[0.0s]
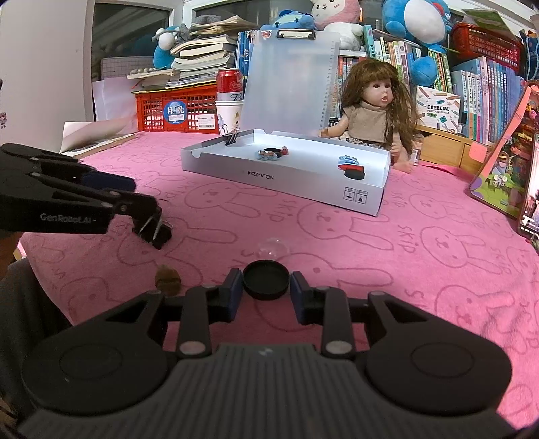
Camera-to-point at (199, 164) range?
35.9 centimetres
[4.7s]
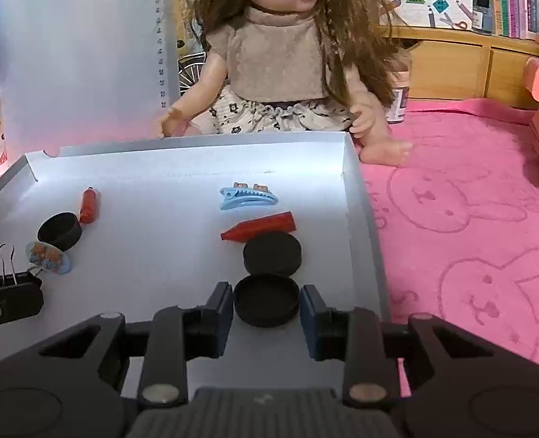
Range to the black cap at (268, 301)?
16.4 centimetres
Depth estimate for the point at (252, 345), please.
16.2 centimetres
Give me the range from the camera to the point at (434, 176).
26.0 centimetres
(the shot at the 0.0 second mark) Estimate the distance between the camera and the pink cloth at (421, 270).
18.7 centimetres
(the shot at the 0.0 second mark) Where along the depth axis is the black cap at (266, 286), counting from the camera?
15.6 centimetres
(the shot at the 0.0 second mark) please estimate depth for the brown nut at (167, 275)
15.9 centimetres
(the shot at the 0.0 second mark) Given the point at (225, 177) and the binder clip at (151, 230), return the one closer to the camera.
The binder clip at (151, 230)
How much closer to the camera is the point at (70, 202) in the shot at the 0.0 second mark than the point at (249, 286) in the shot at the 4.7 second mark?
5.7 centimetres
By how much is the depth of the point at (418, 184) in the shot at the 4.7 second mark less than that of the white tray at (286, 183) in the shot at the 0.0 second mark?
5.1 centimetres
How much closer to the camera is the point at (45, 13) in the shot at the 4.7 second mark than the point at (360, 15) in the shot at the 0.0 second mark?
23.7 centimetres
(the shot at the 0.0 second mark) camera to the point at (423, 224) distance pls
26.0 centimetres
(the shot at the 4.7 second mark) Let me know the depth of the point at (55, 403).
4.8 centimetres
